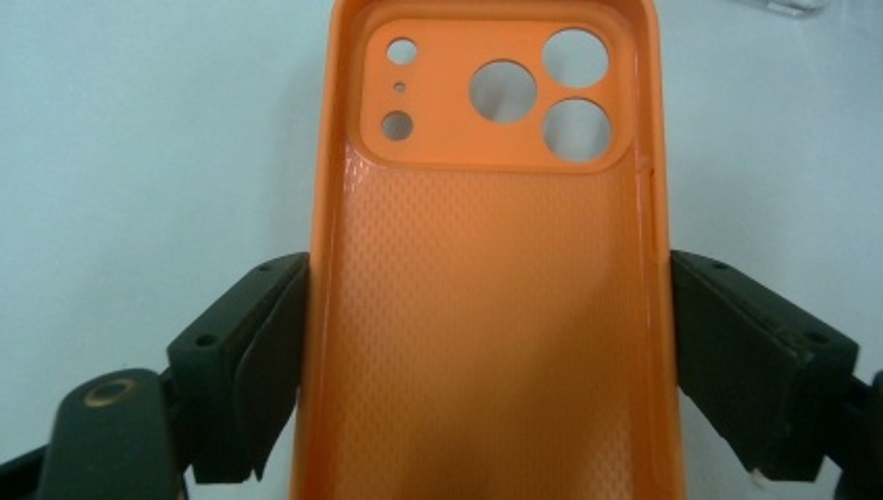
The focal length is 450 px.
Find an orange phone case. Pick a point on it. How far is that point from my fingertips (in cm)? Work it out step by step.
Where the fingertips would meet: pixel (480, 280), depth ≈ 11.4 cm
Orange phone case: pixel (488, 390), depth ≈ 8.7 cm
Forward = object depth - fingertip depth = 8.7 - 11.4 = -2.7 cm
Right of the fingertips ≈ -0.1 cm
Down from the fingertips ≈ 2.0 cm
Distance = √(forward² + right² + down²) = √((-2.7)² + (-0.1)² + 2.0²) = 3.4 cm
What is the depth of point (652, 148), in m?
0.089
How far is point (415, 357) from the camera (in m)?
0.089
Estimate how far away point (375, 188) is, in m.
0.095
